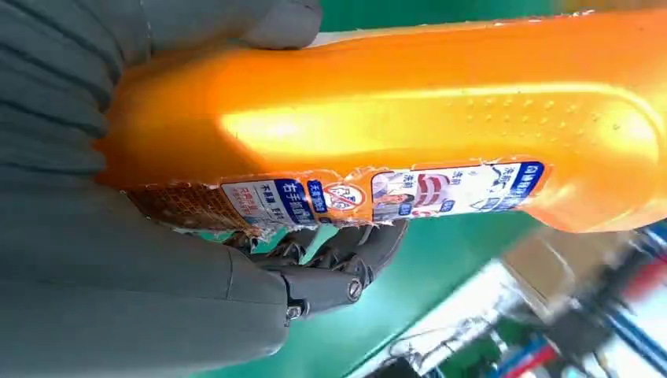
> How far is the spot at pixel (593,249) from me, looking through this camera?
around 23.7 in
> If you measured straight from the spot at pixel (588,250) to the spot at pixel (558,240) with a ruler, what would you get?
around 1.9 in
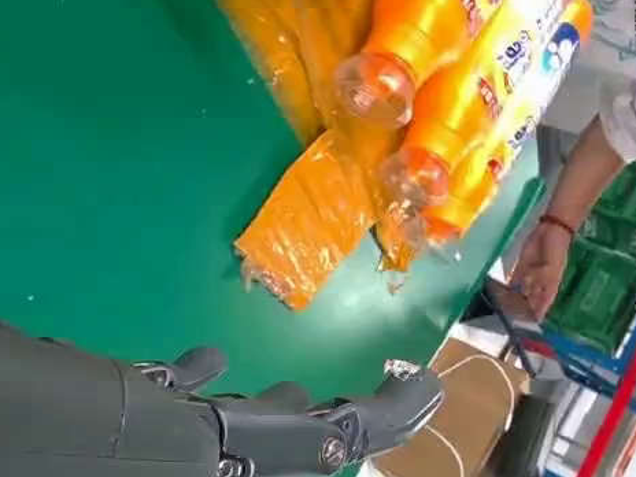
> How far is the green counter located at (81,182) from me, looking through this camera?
around 12.5 in
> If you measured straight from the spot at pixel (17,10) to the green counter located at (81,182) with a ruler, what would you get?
around 3.6 in
